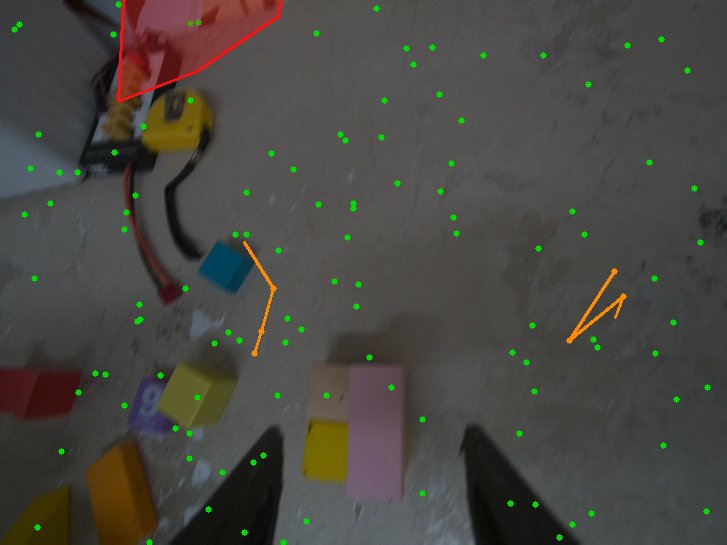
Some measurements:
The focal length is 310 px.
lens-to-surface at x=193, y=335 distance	247 millimetres
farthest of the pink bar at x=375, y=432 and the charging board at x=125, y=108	the charging board
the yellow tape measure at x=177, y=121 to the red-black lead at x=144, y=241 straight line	108 millimetres
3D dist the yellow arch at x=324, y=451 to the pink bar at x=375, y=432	38 millimetres
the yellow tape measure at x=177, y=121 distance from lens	287 millimetres
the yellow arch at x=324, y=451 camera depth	177 millimetres
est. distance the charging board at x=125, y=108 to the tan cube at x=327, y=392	330 millimetres
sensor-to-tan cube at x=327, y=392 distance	186 millimetres
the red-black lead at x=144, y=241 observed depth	283 millimetres
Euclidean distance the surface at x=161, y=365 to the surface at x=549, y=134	350 millimetres
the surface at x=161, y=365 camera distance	245 millimetres
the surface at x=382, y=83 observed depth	285 millimetres
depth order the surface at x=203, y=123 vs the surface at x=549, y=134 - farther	the surface at x=203, y=123
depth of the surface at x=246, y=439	217 millimetres
